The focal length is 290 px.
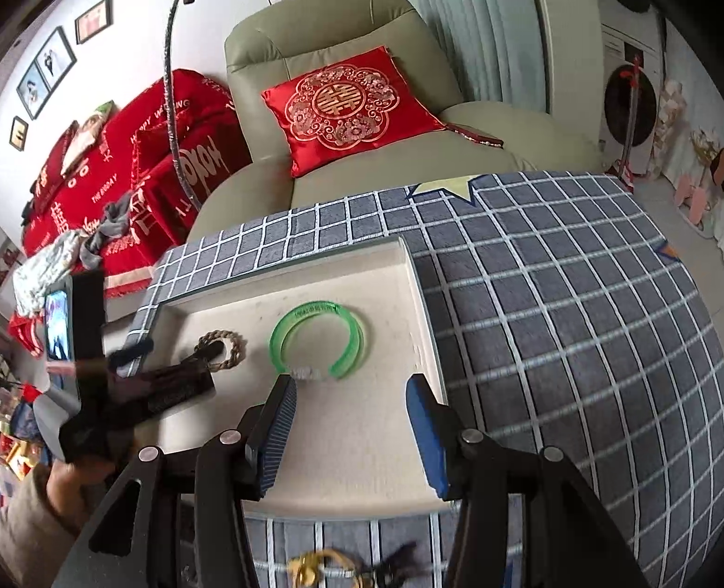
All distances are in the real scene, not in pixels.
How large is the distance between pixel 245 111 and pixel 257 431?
3.452 feet

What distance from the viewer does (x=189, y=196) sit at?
2.076 ft

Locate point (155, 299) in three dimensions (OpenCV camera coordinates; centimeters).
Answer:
(-31.0, 0.3, 35.2)

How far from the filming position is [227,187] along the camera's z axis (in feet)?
2.085

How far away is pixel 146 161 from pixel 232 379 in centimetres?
93.8

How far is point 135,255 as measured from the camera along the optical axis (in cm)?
78.8

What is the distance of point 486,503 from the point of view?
49 mm

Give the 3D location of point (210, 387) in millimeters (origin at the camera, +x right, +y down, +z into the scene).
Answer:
(-103, 63, 169)

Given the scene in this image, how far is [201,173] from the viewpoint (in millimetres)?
834

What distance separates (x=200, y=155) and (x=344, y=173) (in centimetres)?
63.4

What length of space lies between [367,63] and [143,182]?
740 millimetres

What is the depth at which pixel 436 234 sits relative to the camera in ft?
0.931

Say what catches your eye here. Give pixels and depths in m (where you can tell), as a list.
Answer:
- green bangle [318, 336]
- tray [381, 439]: 0.177 m
- grey checked cloth [567, 342]: 0.182 m
- red cushion [348, 108]: 0.637 m
- rope bracelet [234, 349]

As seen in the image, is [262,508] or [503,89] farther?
[503,89]

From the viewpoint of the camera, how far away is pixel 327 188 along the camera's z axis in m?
0.596

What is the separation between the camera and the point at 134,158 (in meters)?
0.676

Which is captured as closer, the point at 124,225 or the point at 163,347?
the point at 163,347

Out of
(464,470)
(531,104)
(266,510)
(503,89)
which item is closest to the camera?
(464,470)
